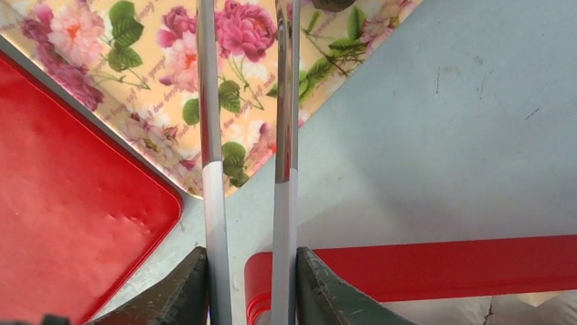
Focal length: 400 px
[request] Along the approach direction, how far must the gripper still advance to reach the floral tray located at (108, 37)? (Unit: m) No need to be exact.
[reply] 0.13m
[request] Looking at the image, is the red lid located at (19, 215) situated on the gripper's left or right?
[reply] left
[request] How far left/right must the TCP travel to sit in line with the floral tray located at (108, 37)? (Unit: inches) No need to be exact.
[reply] left: 3in
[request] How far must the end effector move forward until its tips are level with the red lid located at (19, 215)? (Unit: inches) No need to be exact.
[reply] 3in
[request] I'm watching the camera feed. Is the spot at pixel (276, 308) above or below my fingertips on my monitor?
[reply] below
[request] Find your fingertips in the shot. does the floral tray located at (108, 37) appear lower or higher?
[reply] higher
